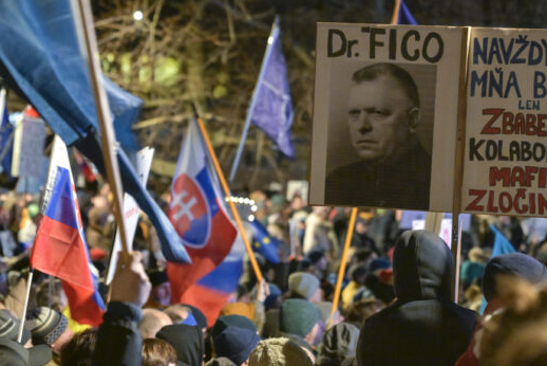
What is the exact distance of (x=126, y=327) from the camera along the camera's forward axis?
3.18 m

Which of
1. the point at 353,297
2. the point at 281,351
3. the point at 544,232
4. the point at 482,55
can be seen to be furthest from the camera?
the point at 544,232

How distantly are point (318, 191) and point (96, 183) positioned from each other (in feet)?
68.5

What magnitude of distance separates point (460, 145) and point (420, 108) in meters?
0.30

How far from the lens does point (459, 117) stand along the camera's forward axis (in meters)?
5.81

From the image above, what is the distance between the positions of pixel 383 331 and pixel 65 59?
184 cm

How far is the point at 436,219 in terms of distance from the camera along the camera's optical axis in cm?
739

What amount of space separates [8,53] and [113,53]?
70.4 ft

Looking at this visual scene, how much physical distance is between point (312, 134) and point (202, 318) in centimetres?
242

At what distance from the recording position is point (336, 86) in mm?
5896

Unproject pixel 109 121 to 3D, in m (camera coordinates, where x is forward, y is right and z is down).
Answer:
(3.36, -0.51, -0.19)

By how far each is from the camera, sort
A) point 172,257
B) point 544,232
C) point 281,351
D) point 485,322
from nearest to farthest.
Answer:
point 485,322
point 281,351
point 172,257
point 544,232

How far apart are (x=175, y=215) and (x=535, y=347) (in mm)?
8472

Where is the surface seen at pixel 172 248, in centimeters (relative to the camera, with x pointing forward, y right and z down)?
(667, -63, 40)

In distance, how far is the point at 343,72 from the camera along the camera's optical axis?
5875 mm

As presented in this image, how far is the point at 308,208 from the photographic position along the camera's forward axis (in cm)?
2091

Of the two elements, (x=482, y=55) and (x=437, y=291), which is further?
(x=482, y=55)

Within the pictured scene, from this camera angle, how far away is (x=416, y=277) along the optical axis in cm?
423

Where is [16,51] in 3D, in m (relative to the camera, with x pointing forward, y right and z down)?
(4.84, -1.15, -0.59)

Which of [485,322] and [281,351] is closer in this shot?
[485,322]

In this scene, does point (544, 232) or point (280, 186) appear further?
point (280, 186)

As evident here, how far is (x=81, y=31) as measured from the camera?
326 centimetres

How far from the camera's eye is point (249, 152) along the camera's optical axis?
124 ft
